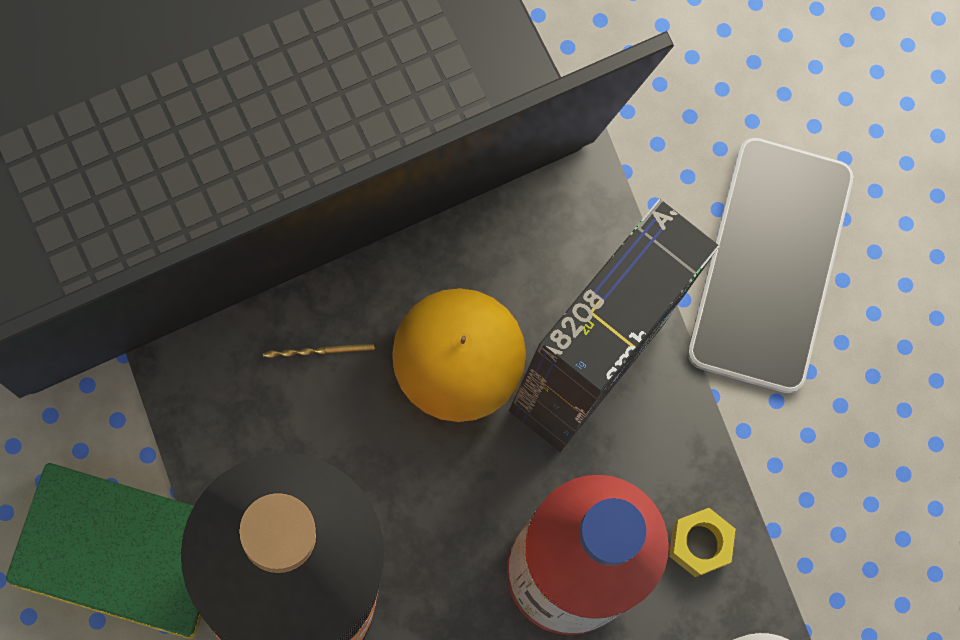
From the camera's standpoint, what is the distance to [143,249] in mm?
1129

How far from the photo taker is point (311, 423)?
1126mm

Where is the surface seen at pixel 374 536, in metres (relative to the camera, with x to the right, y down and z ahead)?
(-0.046, 0.094, 0.874)

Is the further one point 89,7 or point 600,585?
point 89,7

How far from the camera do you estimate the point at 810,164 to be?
3.844ft

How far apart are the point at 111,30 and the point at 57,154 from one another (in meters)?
0.08

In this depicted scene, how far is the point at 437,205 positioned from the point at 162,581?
254 mm

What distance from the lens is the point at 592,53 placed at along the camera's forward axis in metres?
1.19

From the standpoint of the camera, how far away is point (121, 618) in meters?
1.09

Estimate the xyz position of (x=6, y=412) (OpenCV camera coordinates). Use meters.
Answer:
(-0.262, 0.051, 1.117)

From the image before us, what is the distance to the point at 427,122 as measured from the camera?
115.7 cm

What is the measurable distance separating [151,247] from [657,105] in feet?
1.00

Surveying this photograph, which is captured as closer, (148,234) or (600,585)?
(600,585)

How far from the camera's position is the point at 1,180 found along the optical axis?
3.715 ft

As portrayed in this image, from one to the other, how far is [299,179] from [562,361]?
0.25 metres

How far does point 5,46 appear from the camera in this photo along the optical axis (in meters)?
1.15

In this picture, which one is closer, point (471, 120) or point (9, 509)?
point (471, 120)
